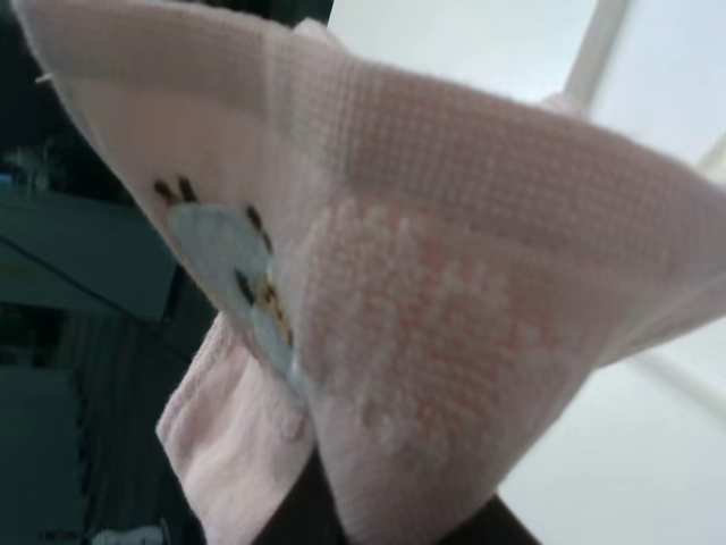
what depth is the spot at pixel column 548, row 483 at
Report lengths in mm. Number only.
341
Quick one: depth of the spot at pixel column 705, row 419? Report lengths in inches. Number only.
10.9
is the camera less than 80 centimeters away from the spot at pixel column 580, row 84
yes
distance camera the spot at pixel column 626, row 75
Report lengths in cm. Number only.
31.4
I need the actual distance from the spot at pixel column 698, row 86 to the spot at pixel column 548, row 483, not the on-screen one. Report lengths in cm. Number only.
19.3
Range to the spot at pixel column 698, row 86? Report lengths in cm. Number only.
28.4
